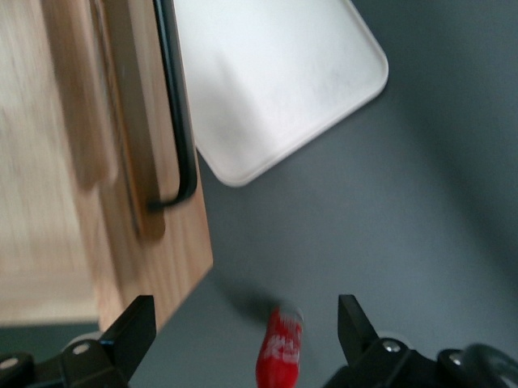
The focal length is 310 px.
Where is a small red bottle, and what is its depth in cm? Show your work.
Position in the image: (279, 352)
Opposite edges: (261, 345), (300, 348)
Apparent size = √((300 − 261)² + (348 − 345)²) = 39 px
True size ≈ 4.9 cm
Depth = focal length × true size / apparent size = 310 × 4.9 / 39 = 38.9 cm
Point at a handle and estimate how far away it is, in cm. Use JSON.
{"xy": [180, 121], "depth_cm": 17.0}
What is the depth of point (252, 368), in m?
0.51
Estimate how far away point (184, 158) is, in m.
0.18
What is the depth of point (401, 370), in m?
0.09
